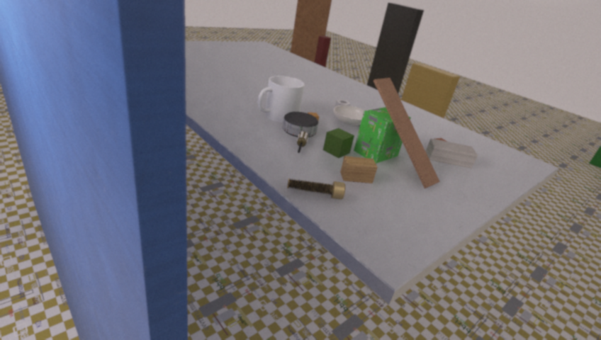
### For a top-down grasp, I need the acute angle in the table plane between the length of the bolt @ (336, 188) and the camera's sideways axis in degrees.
About 1 deg.

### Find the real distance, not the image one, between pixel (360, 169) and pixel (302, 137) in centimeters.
About 17 centimetres.

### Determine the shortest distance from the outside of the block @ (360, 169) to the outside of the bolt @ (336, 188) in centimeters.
About 5 centimetres.

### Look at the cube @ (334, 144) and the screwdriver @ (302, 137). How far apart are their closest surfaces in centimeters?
About 4 centimetres.

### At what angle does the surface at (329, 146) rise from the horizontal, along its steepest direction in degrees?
About 90 deg.

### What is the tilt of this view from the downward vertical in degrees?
About 60 deg.

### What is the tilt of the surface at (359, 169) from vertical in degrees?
About 0 deg.

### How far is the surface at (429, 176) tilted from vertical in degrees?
About 50 deg.

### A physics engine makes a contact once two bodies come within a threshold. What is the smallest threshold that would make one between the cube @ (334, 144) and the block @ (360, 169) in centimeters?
About 6 centimetres.

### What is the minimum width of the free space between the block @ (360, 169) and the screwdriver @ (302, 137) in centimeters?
About 9 centimetres.

